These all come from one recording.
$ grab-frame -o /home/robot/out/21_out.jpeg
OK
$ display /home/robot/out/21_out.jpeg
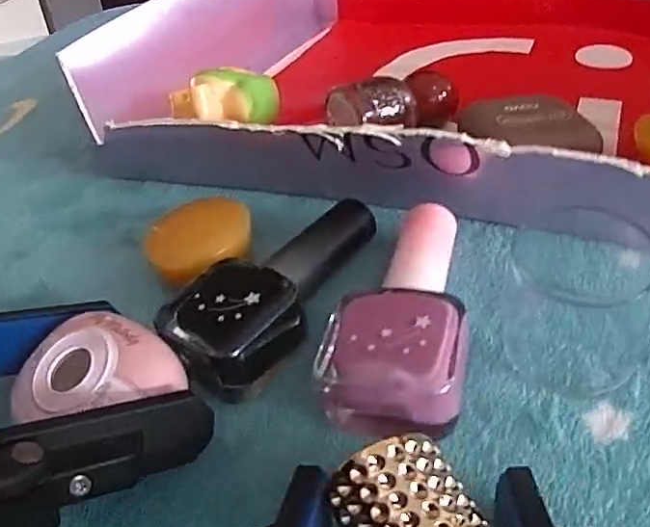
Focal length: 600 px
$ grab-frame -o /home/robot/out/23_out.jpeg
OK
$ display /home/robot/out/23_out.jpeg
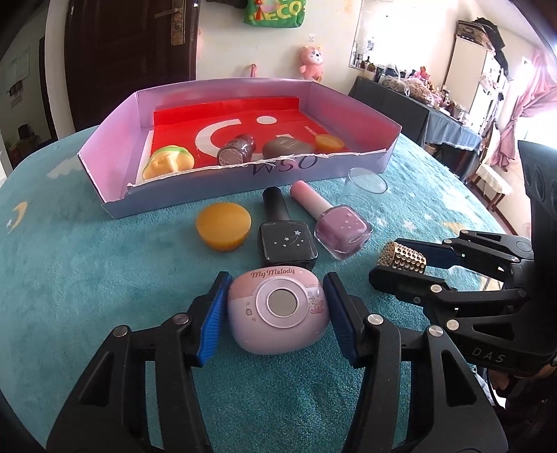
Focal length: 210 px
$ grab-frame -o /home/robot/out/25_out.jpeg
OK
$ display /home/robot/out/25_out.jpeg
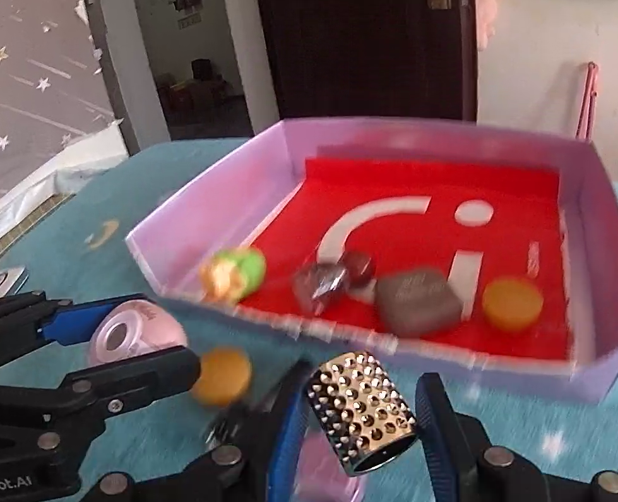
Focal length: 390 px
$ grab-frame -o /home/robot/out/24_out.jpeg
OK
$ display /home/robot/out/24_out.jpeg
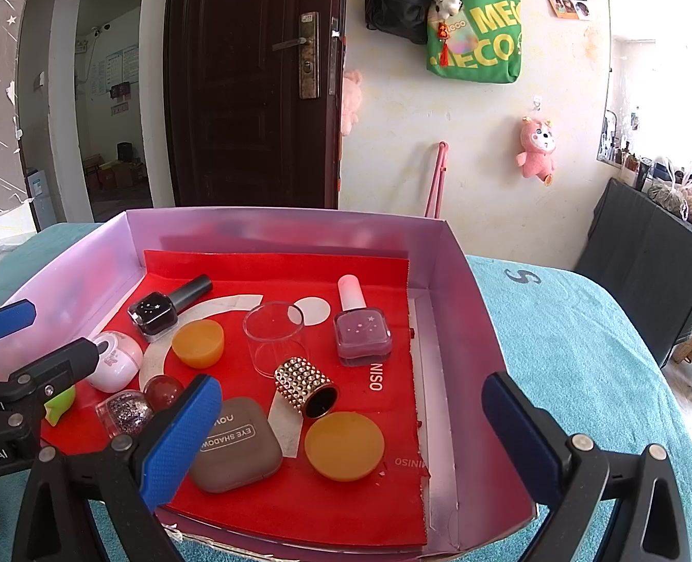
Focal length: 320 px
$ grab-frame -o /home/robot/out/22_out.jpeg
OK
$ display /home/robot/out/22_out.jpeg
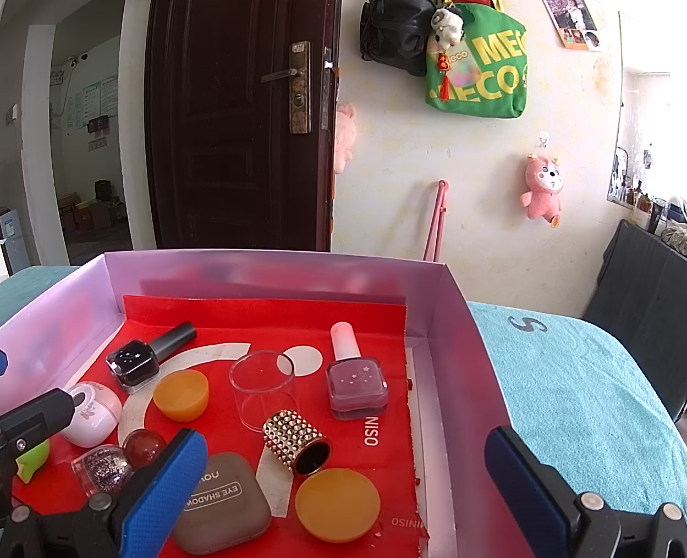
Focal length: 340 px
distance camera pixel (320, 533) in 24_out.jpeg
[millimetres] About 106 mm.
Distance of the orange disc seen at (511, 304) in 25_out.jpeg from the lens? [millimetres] About 200 mm.
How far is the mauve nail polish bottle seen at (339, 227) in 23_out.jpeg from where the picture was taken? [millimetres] About 145 mm.
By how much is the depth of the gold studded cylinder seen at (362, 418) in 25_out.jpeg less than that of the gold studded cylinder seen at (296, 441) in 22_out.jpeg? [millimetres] 51 mm.
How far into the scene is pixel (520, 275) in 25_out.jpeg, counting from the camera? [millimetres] About 239 mm.
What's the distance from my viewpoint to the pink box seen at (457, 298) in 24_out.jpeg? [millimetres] About 184 mm.
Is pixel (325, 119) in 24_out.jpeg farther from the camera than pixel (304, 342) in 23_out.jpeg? Yes.
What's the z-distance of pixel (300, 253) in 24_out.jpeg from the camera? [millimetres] About 257 mm.
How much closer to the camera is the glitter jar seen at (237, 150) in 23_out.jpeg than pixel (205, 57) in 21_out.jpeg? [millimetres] 133 mm.
